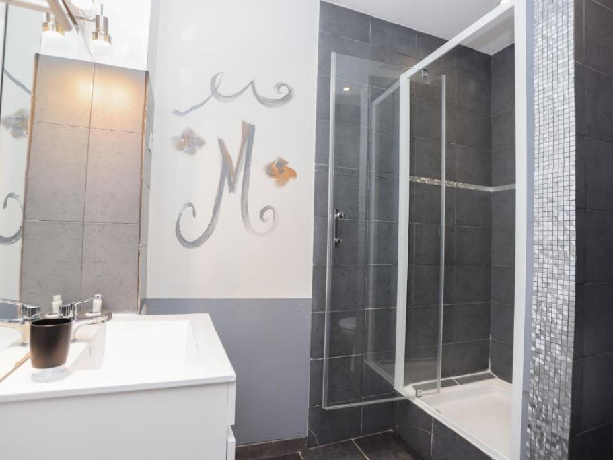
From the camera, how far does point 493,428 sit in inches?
71.4

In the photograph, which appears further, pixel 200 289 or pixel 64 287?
pixel 200 289

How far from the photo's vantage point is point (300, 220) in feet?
6.38

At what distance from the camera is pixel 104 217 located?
4.63ft

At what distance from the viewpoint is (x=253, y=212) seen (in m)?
1.85

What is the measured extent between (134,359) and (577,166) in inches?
66.3

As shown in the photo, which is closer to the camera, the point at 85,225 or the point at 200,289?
the point at 85,225

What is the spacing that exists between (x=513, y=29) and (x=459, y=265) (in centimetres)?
142

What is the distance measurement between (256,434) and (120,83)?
73.7 inches

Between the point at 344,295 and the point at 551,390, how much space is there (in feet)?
3.12

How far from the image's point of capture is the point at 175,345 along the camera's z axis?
1227 millimetres

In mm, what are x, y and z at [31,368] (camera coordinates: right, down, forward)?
(-695, 350, 827)

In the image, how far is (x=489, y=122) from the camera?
8.37 ft

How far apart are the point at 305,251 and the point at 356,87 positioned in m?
0.95

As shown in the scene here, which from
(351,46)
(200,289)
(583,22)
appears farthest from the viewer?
(351,46)

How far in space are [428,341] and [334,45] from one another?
186 centimetres

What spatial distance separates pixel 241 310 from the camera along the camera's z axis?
1817 mm

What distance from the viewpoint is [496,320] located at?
8.04ft

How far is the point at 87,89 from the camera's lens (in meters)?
1.33

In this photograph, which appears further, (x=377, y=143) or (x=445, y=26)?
(x=445, y=26)

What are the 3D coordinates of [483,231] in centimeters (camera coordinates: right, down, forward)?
(129, 1, 248)

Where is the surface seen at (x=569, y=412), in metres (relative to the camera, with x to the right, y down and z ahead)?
(0.88, 0.61, 1.15)

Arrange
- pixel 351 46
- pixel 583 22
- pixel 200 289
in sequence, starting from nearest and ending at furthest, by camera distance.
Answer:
1. pixel 583 22
2. pixel 200 289
3. pixel 351 46
